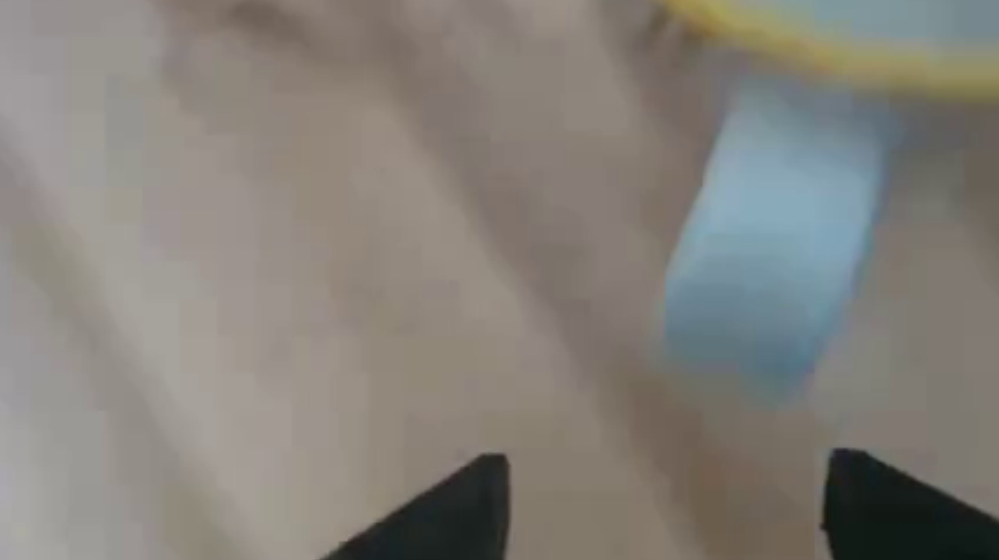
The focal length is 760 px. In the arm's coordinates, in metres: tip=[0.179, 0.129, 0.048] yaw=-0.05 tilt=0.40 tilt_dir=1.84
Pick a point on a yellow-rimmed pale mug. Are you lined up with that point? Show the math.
Yellow-rimmed pale mug: pixel (997, 15)
Spot straight below the gripper: (673, 443)
Offset right in the picture ≈ 0.065 m
Offset up in the picture ≈ 0.087 m
Picture right, in the arm's axes = (cos(yaw), sin(yaw)) = (cos(-0.05), sin(-0.05)) = (0.999, -0.050)
Picture up, in the arm's axes = (-sin(yaw), cos(yaw)) = (0.050, 0.999)
Move = offset right × picture right + offset up × picture up = 0.065 × (0.999, -0.050) + 0.087 × (0.050, 0.999) = (0.069, 0.084) m
New position = tip + move = (0.179, 0.129) + (0.069, 0.084) = (0.248, 0.213) m
Length of the move = √(0.069² + 0.084²) = 0.109 m
Lined up (within 0.02 m)? 0.109 ≥ 0.02, so no
